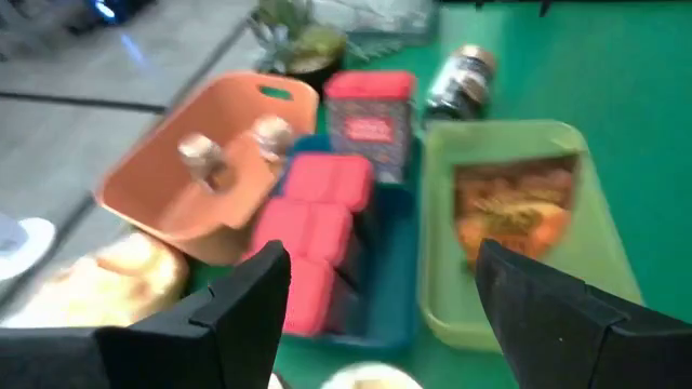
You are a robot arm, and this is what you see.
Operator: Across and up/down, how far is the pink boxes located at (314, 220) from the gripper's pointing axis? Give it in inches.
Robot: left: 1.4 / down: 1.8
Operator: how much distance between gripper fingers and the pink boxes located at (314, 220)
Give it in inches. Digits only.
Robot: 5.8
